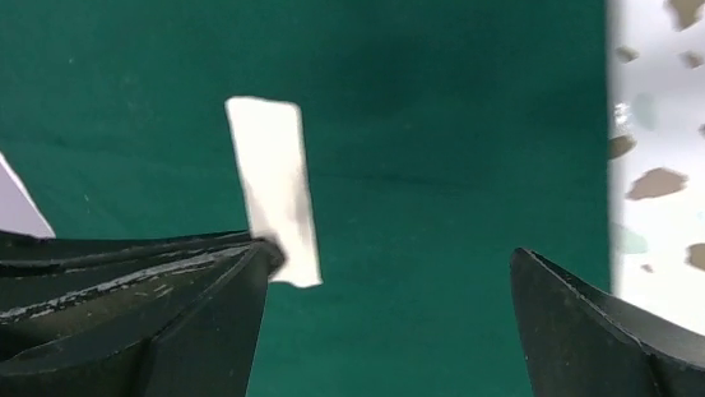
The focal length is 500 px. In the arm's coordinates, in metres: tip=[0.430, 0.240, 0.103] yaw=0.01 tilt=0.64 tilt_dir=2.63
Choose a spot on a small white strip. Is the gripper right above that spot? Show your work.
Small white strip: at (268, 128)
Where the gripper would land: (500, 150)
Gap right in the image ≈ -0.041 m
Gap up in the image ≈ 0.034 m
Image right, in the arm's axes = (cos(yaw), sin(yaw)) = (cos(0.01), sin(0.01)) = (1.000, 0.010)
Image up, in the arm's axes = (-sin(yaw), cos(yaw)) = (-0.010, 1.000)
Move = gap right · image right + gap up · image up = -0.041 · (1.000, 0.010) + 0.034 · (-0.010, 1.000) = (-0.041, 0.034) m
New position = tip + move = (0.430, 0.240) + (-0.041, 0.034) = (0.389, 0.274) m
Length of the move = √((-0.041)² + 0.034²) = 0.053 m
Lined up (within 0.02 m)? 0.053 ≥ 0.02, so no
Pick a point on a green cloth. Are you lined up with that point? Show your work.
Green cloth: at (426, 19)
Where the gripper would land: (500, 150)
Gap right in the image ≈ -0.036 m
Gap up in the image ≈ 0.049 m
Image right, in the arm's axes = (cos(yaw), sin(yaw)) = (cos(0.01), sin(0.01)) = (1.000, 0.010)
Image up, in the arm's axes = (-sin(yaw), cos(yaw)) = (-0.010, 1.000)
Move = gap right · image right + gap up · image up = -0.036 · (1.000, 0.010) + 0.049 · (-0.010, 1.000) = (-0.036, 0.049) m
New position = tip + move = (0.430, 0.240) + (-0.036, 0.049) = (0.394, 0.289) m
Length of the move = √((-0.036)² + 0.049²) = 0.061 m
Lined up (within 0.02 m)? 0.061 ≥ 0.02, so no
